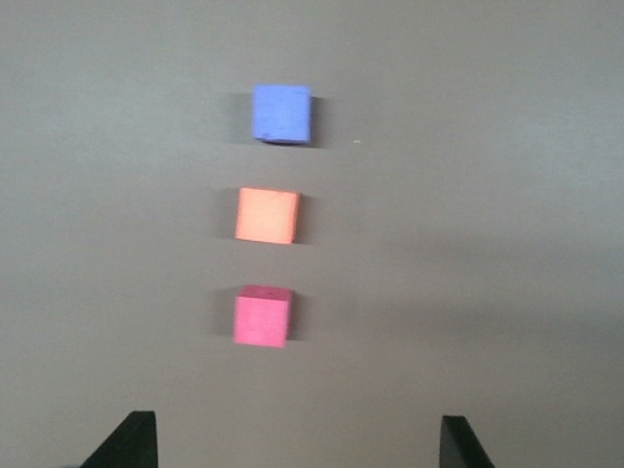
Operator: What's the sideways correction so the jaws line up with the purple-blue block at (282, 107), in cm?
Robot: Left 4.2cm
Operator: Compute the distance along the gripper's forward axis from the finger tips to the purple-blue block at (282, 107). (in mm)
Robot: About 387mm
